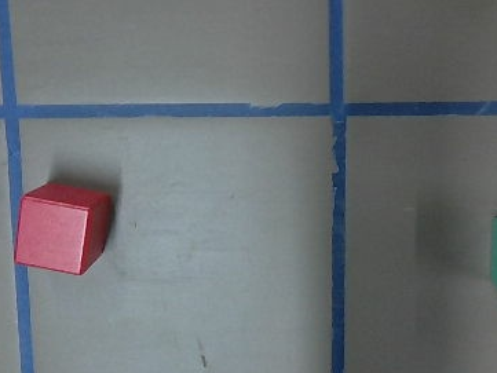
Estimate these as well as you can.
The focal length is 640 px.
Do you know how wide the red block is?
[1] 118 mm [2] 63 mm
2
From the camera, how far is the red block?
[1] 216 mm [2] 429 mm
2
